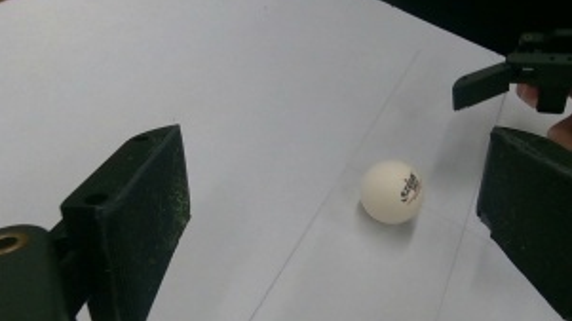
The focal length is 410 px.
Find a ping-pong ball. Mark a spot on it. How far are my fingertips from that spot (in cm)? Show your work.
Where the fingertips would meet: pixel (325, 170), depth ≈ 10.8 cm
Ping-pong ball: pixel (392, 183), depth ≈ 24.7 cm
Forward = object depth - fingertip depth = 24.7 - 10.8 = 13.9 cm
Right of the fingertips ≈ 4.6 cm
Down from the fingertips ≈ 0.2 cm
Straight-line distance = √(forward² + right² + down²) = √(13.9² + 4.6² + 0.2²) = 14.6 cm
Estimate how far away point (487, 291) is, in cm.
25.9
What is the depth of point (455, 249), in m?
0.274
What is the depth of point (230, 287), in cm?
22.4
